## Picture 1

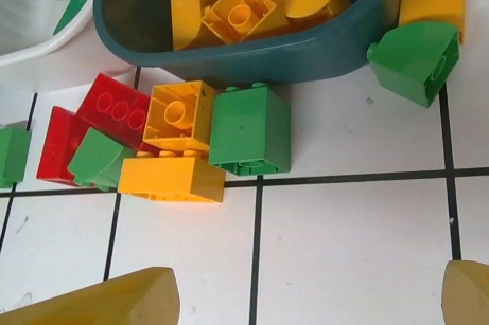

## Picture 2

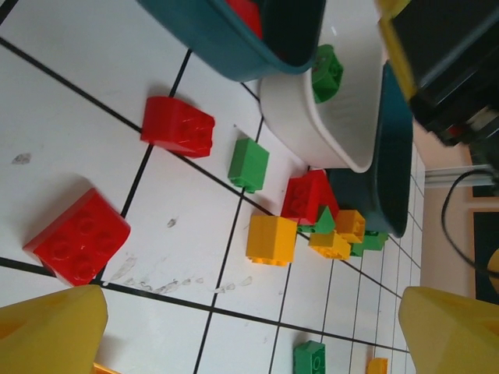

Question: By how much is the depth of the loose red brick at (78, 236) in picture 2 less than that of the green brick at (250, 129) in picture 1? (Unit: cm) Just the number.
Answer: 4.9

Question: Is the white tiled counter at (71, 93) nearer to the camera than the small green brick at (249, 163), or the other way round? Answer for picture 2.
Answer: white tiled counter

